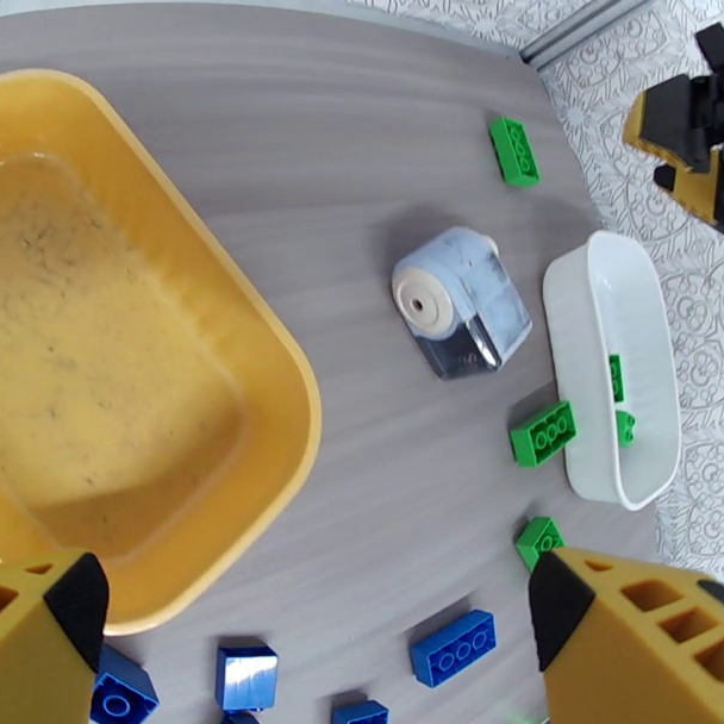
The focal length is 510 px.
If the photo were flipped upside down, which of the blue lego at (467, 640) or the stray green lego at (549, 431) would end up nearer the top edge? the blue lego
When listing objects in order starting from the image's left edge, does the stray green lego at (549, 431) come after or before the gripper? after
In a horizontally mirrored copy of this shot, the blue brick at (245, 685) sits on which side of the stray green lego at (549, 431), right or left? right
A time-of-flight sensor at the camera times light round trips. Which gives the shorter round trip: the stray green lego at (549, 431) or the blue brick at (245, 685)? the blue brick
If you had to nudge the blue lego at (467, 640) into the gripper's reach, which direction, right or left, in the camera frame would you nudge it? left
